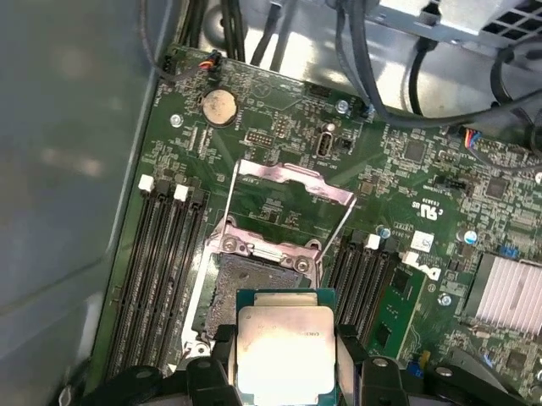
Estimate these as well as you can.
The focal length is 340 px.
### Report the depth value at the point at (451,141). Measure in cm. Number only.
20.9

### What is the true 3D distance from the point at (107,109) to the point at (208,327)? Measure in cm. Number only.
14.0

### which one is more distant the point at (107,109) or the point at (233,79)
point at (233,79)

### I want to know how far the point at (208,327) is from the camera. Measure in cm. Number only.
21.2

### What's the distance to the point at (208,332) from the camera position? Measure in cm. Number only.
21.2

### the camera and the point at (107,271) less than 10 cm apart?
no

### Distance of the point at (216,322) from the lens? Measure in cm. Number only.
21.1

